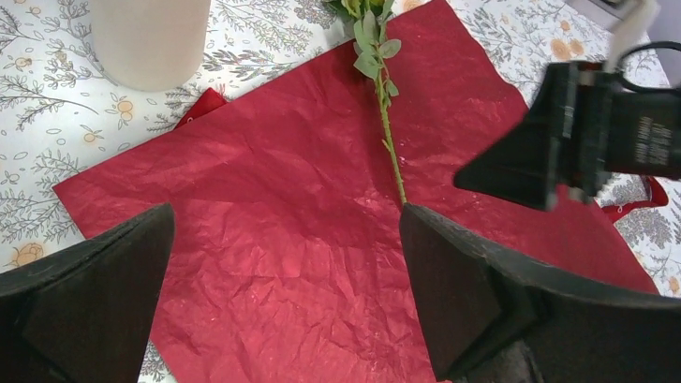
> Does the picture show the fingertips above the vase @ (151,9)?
No.
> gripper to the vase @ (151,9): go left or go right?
left
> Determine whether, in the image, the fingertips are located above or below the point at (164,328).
In the image, the fingertips are above the point at (164,328).
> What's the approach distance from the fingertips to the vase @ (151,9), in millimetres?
174 millimetres from the fingertips.
